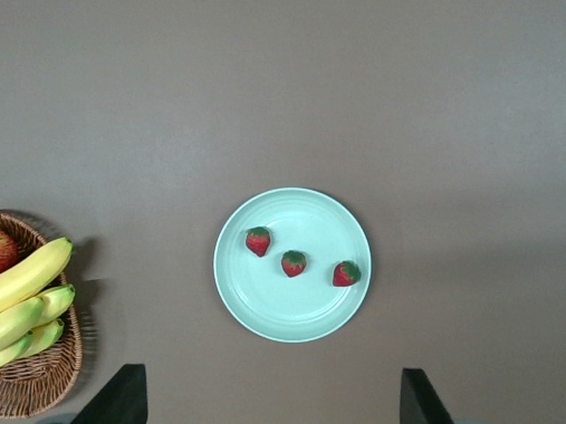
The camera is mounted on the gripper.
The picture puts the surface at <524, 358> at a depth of 560 mm.
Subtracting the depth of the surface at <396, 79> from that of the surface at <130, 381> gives -408 mm.
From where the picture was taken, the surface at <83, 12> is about 558 mm away.
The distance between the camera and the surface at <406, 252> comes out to 559 mm.
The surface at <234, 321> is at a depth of 579 mm.
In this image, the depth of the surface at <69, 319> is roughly 564 mm.
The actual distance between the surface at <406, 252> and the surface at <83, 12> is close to 511 mm.
